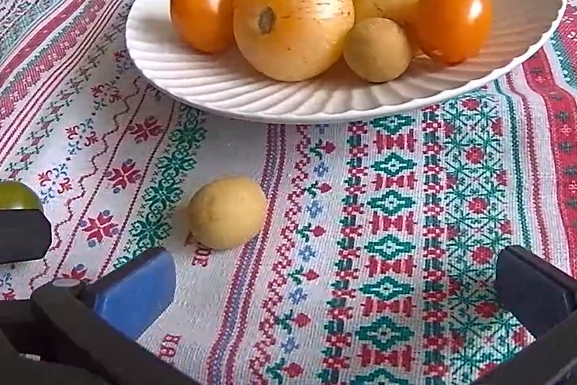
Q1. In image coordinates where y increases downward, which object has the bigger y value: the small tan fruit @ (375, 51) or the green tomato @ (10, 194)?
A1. the green tomato

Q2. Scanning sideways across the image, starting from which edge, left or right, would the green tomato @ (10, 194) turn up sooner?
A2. left

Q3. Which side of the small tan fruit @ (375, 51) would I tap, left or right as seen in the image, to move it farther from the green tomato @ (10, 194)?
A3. left

